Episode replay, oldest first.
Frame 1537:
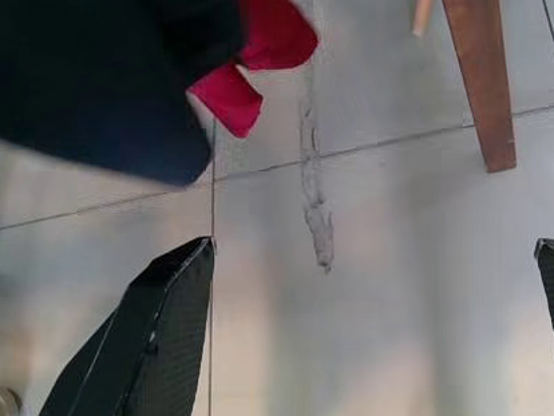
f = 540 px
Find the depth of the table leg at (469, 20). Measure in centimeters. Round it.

38

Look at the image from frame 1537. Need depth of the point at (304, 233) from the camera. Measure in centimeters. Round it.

83

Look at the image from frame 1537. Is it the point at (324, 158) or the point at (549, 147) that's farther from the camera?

point at (324, 158)

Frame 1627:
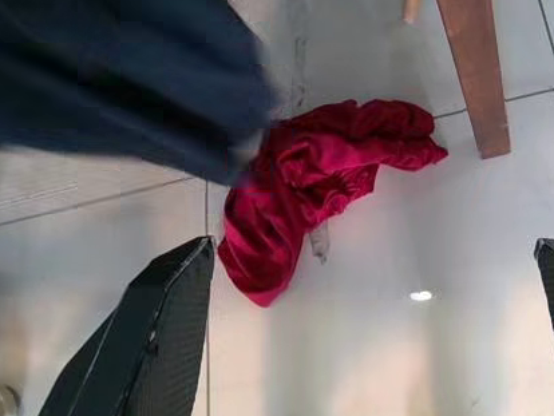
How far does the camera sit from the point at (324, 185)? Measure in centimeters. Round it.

79

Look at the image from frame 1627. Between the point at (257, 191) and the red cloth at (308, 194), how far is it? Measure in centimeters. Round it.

8

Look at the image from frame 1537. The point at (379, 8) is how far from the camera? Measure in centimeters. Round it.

91

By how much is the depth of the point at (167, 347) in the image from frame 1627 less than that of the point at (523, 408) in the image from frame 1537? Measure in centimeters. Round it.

54

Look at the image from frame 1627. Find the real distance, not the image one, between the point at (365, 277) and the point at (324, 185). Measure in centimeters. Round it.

15

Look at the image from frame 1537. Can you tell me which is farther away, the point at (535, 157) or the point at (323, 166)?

point at (323, 166)

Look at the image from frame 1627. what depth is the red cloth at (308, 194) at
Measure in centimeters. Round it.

80

